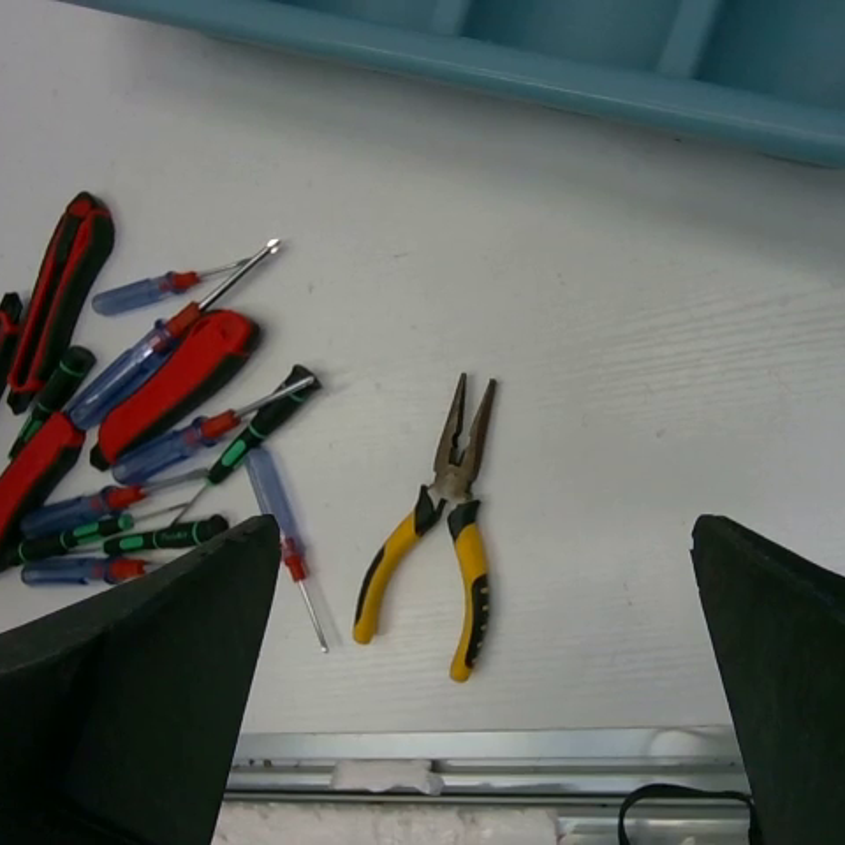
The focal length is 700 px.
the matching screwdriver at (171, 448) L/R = left
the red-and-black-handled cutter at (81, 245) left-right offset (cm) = 27.1 to the left
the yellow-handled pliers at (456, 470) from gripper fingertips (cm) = 23.1
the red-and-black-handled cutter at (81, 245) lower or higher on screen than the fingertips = higher
